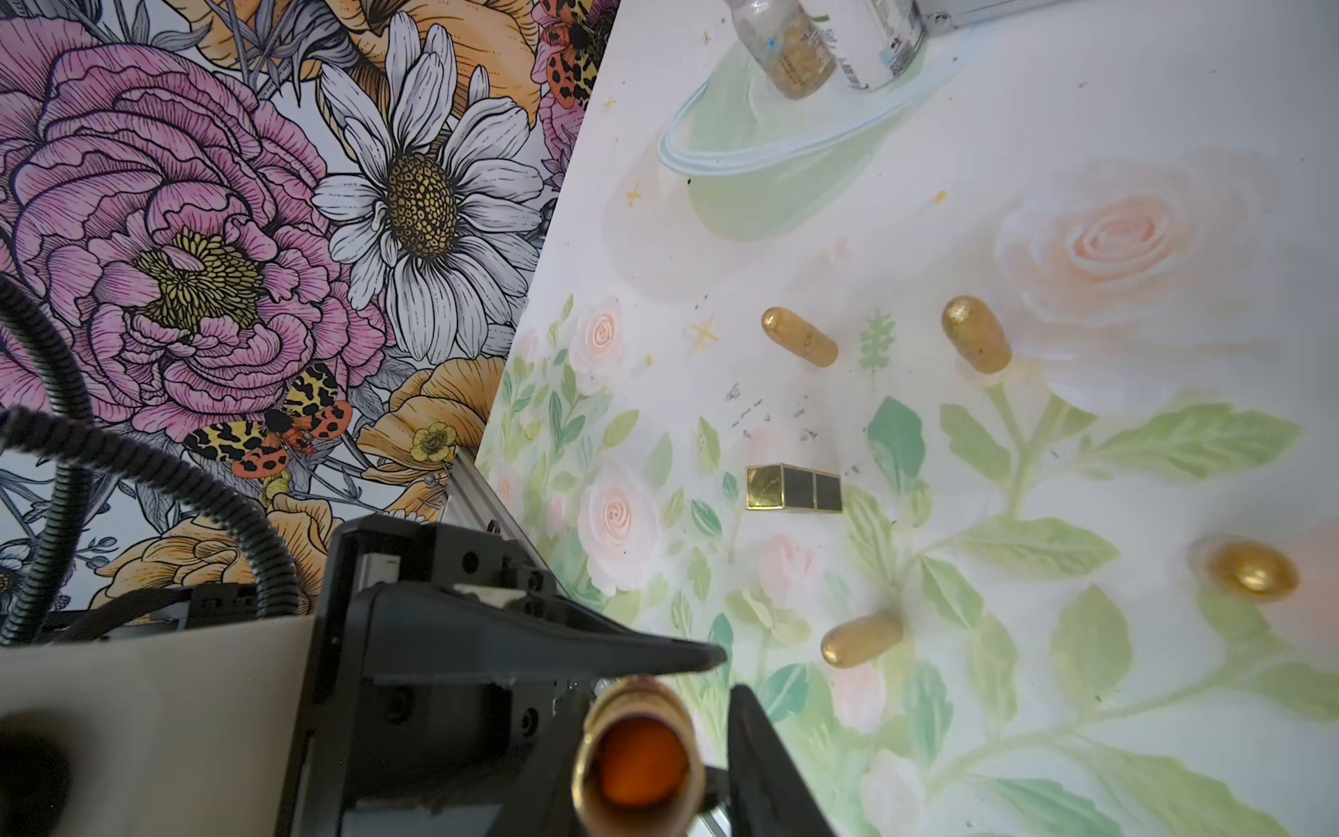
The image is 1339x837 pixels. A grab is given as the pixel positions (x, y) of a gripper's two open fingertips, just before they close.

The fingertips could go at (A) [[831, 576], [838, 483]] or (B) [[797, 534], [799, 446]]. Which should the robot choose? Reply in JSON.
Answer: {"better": "B", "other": "slips"}

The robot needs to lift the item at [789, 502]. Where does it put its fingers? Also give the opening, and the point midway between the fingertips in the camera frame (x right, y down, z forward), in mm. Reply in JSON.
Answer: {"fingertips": [[787, 442], [797, 540]], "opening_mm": 53, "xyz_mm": [78, 29, 273]}

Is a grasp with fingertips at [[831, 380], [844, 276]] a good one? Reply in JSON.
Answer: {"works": false, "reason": "misses"}

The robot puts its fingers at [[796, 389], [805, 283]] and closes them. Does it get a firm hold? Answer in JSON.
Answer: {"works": true}

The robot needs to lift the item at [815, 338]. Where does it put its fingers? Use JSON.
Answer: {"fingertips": [[780, 365], [817, 305]]}

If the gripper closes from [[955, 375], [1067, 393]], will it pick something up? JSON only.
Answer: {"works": false, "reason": "slips"}

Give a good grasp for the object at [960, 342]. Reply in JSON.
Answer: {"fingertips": [[935, 360], [1024, 307]]}

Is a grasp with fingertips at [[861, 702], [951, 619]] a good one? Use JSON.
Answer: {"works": false, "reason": "slips"}

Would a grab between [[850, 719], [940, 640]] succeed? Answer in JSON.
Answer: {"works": false, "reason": "misses"}

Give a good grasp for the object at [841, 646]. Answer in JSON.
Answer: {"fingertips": [[841, 600], [884, 683]]}

